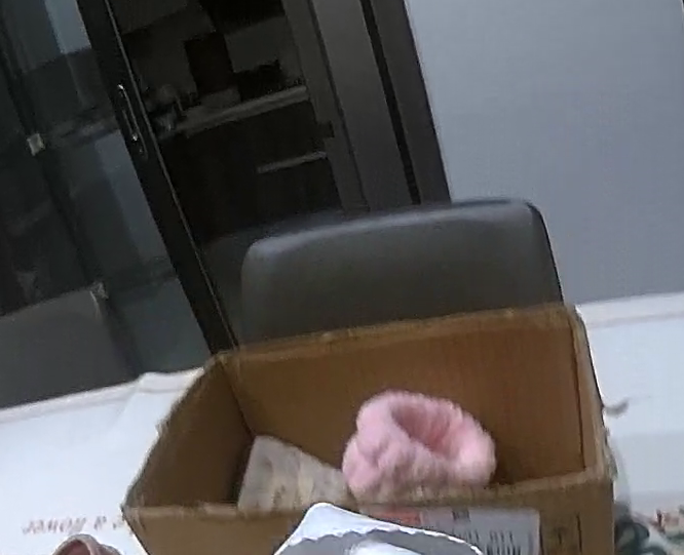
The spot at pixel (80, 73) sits 1.60 meters from the camera.
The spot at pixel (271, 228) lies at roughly 3.68 meters from the camera.
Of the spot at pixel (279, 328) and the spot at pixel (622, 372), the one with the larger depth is the spot at pixel (279, 328).
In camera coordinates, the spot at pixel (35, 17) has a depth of 1.54 meters.
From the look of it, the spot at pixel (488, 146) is 1.38 meters from the camera.
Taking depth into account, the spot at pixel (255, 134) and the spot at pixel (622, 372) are 3.21 meters apart.
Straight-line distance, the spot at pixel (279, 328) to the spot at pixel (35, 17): 1.39 meters.
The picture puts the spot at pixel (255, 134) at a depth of 3.50 meters.
